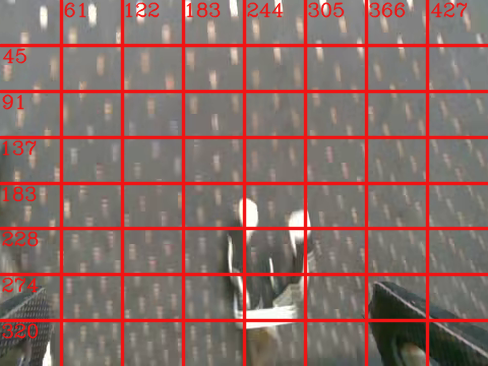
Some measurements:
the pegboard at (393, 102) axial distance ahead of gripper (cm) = 14.8
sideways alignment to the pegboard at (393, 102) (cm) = right: 11.3
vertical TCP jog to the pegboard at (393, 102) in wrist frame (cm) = up: 2.8
